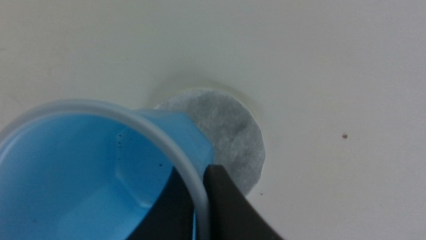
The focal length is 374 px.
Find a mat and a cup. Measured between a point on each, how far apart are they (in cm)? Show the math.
Mat: pixel (231, 136), depth ≈ 25.8 cm
Cup: pixel (78, 180), depth ≈ 16.4 cm
Offset across the image ≈ 8.1 cm
Depth offset = 25.8 - 16.4 = 9.4 cm
Straight-line distance = √(offset across the image² + depth offset²) = √(8.1² + 9.4²) = 12.4 cm
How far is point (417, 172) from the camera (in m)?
0.246
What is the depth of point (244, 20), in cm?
25.9
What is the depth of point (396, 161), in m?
0.248
